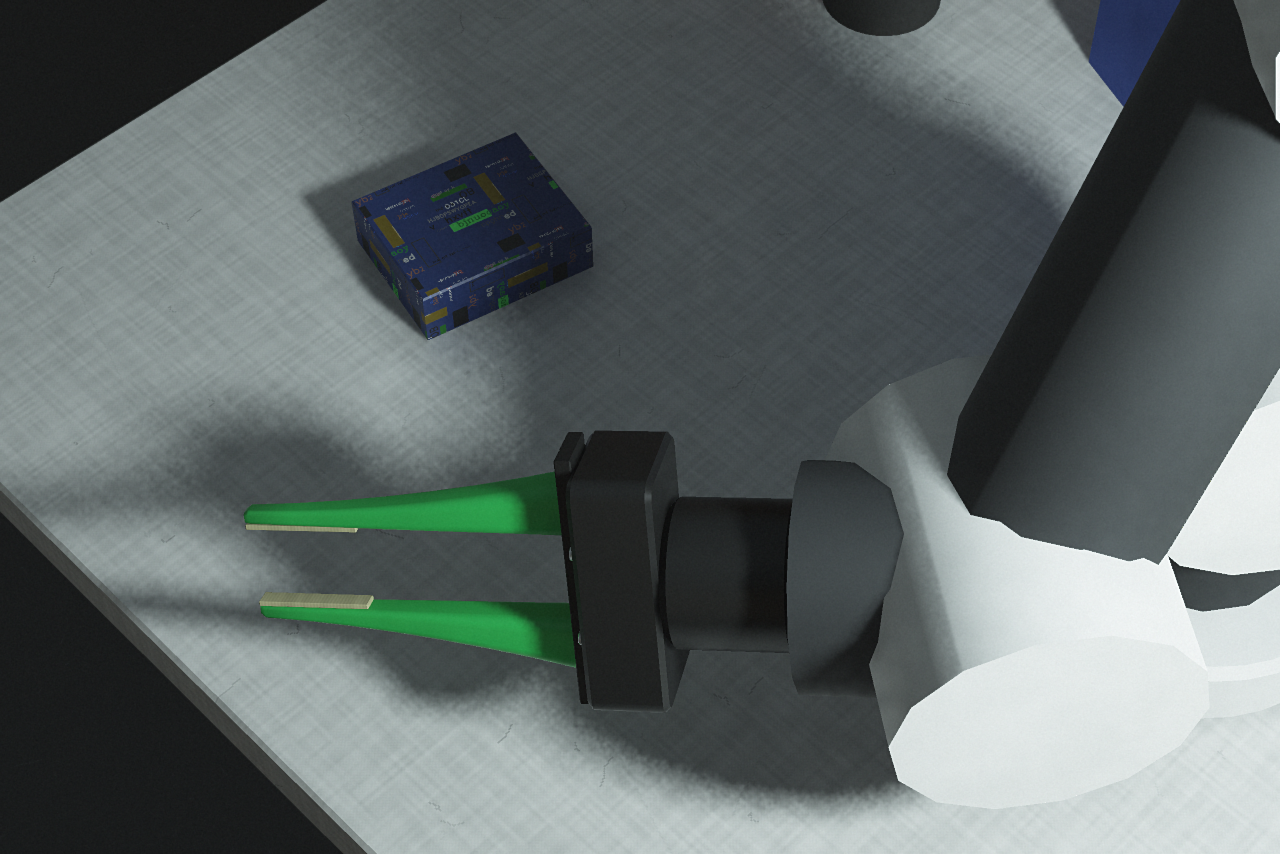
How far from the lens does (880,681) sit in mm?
730

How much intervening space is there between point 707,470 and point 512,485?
0.182 meters

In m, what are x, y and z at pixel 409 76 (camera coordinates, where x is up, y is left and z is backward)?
(0.172, 0.113, -1.099)

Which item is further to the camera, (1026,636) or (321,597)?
(321,597)

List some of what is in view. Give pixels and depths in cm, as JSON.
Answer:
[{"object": "box", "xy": [473, 235], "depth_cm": 99.5}]

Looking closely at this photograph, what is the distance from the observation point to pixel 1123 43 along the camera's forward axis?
1059 mm

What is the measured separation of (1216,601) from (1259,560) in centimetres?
5.5

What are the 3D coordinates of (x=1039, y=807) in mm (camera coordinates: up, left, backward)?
(-144, -151, -847)

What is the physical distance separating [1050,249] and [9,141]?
5.259 ft

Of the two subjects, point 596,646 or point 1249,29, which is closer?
point 1249,29

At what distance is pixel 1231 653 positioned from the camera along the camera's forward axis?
0.847 meters

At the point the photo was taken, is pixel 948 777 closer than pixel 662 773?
Yes

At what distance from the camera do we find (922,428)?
74.5 cm

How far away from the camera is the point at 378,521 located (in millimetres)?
791

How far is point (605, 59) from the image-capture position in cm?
110.5

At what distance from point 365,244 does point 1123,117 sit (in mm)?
434

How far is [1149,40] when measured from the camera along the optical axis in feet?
3.396

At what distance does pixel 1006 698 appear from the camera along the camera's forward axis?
0.707 metres
